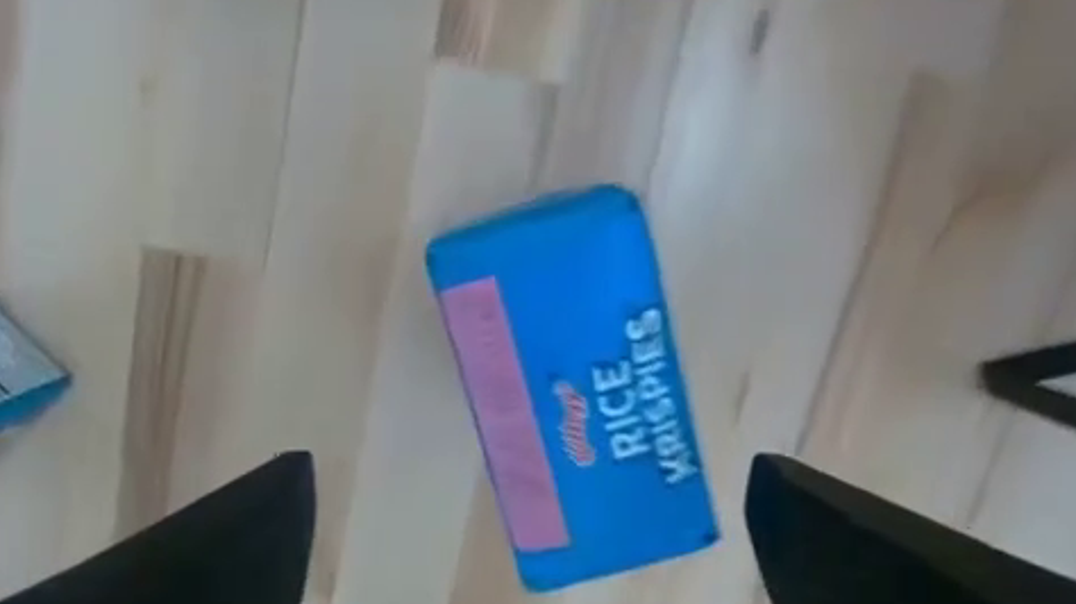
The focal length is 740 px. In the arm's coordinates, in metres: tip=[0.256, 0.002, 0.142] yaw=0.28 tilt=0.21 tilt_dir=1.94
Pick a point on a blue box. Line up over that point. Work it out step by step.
Blue box: at (545, 275)
Spot straight below the gripper: (523, 434)
Offset right in the picture ≈ 0.003 m
Offset up in the picture ≈ 0.029 m
Picture right, in the arm's axes = (cos(yaw), sin(yaw)) = (cos(0.28), sin(0.28)) = (0.961, 0.276)
Picture up, in the arm's axes = (-sin(yaw), cos(yaw)) = (-0.276, 0.961)
Move = offset right × picture right + offset up × picture up = 0.003 × (0.961, 0.276) + 0.029 × (-0.276, 0.961) = (-0.005, 0.029) m
New position = tip + move = (0.256, 0.002) + (-0.005, 0.029) = (0.251, 0.031) m
Distance to move = √((-0.005)² + 0.029²) = 0.029 m
Lined up before the move (within 0.02 m)? 0.029 ≥ 0.02, so no
